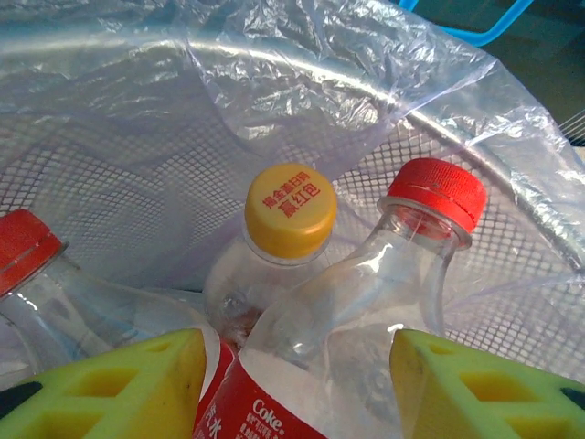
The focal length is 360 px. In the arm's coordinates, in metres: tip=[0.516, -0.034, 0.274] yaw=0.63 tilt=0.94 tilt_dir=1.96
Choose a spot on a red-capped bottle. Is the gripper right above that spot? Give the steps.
Red-capped bottle: at (356, 293)
Where the gripper would land: (287, 352)
Offset right in the picture ≈ 0.022 m
Offset up in the picture ≈ 0.018 m
Picture right, in the arm's axes = (cos(yaw), sin(yaw)) = (cos(0.63), sin(0.63)) = (0.808, 0.589)
Picture up, in the arm's axes = (-sin(yaw), cos(yaw)) = (-0.589, 0.808)
Move = offset right × picture right + offset up × picture up = 0.022 × (0.808, 0.589) + 0.018 × (-0.589, 0.808) = (0.007, 0.028) m
Target = tip + move = (0.516, -0.034) + (0.007, 0.028) = (0.523, -0.006) m
Distance to move = √(0.007² + 0.028²) = 0.029 m
Lined up (within 0.02 m)? 0.029 ≥ 0.02, so no
